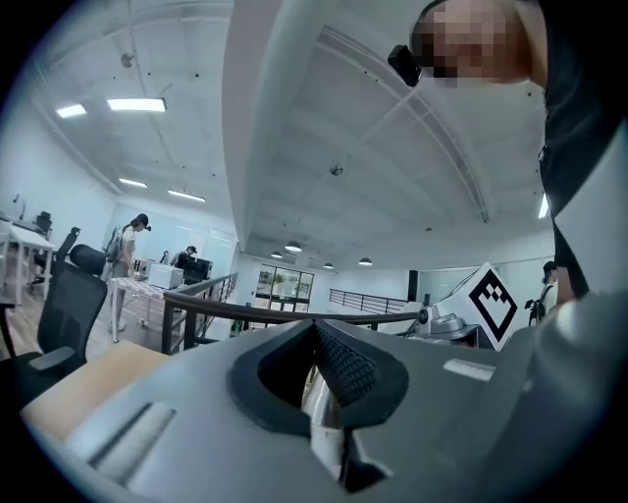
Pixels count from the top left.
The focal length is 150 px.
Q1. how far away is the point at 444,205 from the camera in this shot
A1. 3189 mm

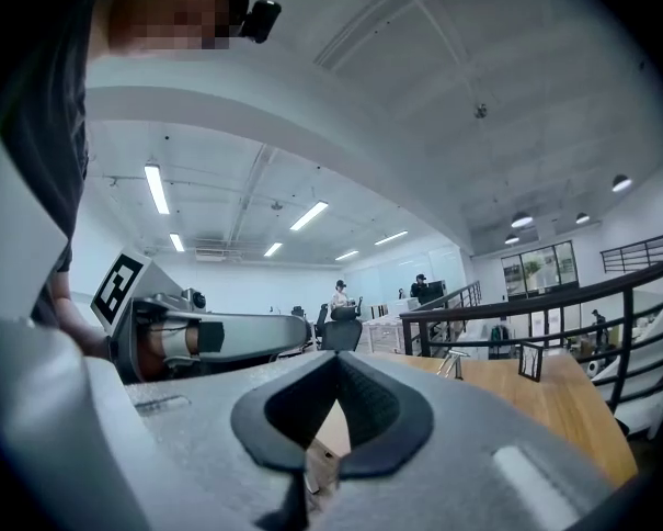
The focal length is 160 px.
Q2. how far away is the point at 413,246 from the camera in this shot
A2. 5320 mm

